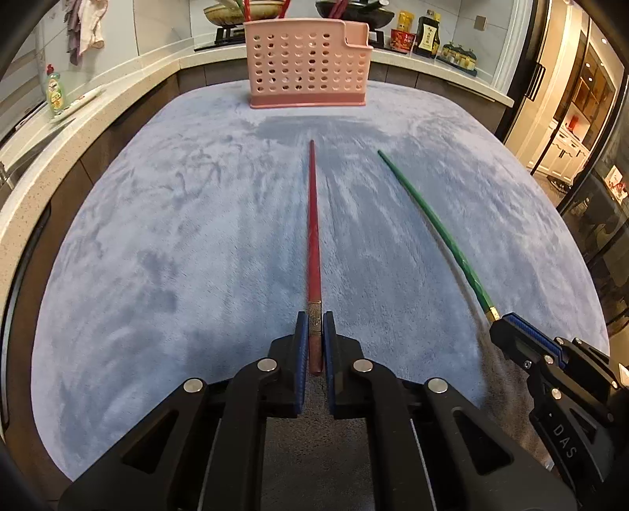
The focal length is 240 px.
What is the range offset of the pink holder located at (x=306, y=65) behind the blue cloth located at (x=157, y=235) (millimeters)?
93 mm
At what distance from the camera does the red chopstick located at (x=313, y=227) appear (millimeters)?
178 mm
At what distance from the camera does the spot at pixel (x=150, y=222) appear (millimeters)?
178 mm
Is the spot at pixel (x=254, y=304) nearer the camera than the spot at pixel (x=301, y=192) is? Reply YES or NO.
YES
